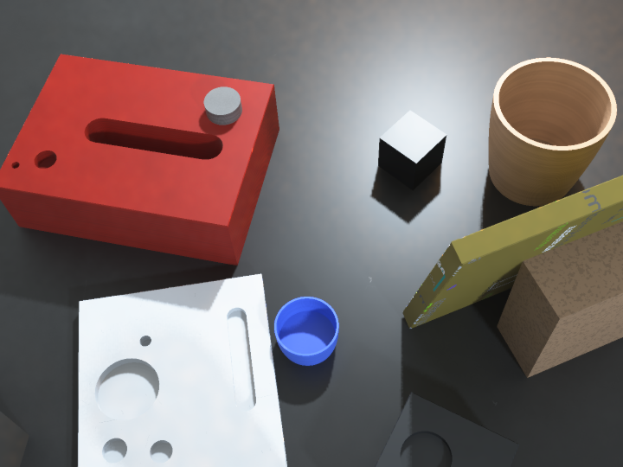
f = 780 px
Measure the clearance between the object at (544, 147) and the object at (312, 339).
14.5 cm

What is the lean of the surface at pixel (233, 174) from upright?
90°

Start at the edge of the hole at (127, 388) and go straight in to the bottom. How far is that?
0.7 cm

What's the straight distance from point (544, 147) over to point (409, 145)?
9.2 cm

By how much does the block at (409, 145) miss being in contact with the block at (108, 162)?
7.6 cm

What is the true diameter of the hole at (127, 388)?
3.8 cm

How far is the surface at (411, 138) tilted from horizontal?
0°

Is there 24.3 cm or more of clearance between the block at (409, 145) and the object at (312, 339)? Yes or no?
no

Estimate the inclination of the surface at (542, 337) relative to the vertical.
0°

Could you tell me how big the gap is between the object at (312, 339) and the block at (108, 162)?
5.1 cm

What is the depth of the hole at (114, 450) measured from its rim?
0.5 cm

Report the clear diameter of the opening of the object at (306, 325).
3.6 cm

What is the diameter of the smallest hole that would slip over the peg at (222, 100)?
2.4 cm

